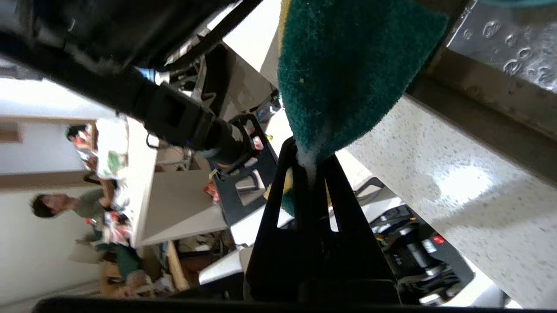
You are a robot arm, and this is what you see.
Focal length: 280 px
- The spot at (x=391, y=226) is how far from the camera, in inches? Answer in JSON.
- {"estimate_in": 39.4}
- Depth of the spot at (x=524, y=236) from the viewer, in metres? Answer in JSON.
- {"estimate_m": 0.241}
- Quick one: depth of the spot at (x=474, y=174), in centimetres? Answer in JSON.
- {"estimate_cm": 26.9}
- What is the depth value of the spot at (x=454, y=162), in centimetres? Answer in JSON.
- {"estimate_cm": 28.4}
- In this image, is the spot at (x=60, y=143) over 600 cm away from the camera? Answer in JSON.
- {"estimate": false}
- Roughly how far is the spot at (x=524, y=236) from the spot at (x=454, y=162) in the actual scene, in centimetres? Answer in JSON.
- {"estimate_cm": 8.4}
